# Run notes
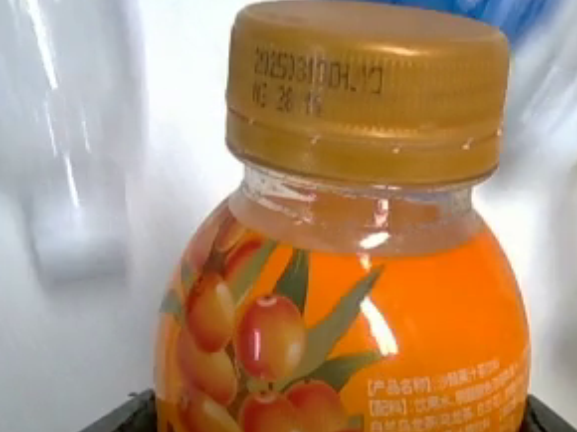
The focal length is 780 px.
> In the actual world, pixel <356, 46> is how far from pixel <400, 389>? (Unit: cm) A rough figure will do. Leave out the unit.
4
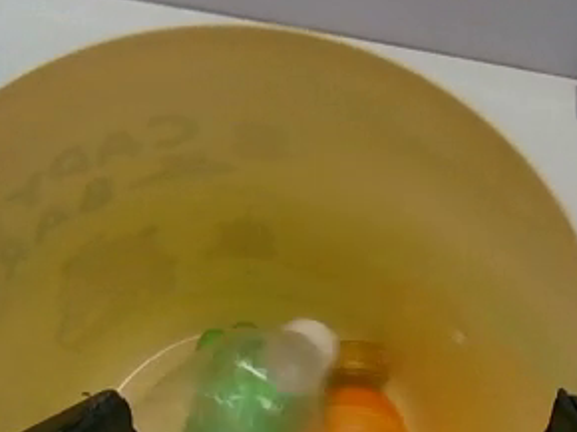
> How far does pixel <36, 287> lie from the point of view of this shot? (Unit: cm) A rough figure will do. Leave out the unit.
34
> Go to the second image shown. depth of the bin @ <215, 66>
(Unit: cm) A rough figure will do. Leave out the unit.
29
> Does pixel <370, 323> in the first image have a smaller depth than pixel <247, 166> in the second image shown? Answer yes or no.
yes
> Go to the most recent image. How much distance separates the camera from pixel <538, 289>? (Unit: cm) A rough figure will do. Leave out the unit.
27
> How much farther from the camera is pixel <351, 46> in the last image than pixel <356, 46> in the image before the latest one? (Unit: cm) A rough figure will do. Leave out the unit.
18
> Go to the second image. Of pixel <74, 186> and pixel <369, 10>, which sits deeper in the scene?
pixel <369, 10>
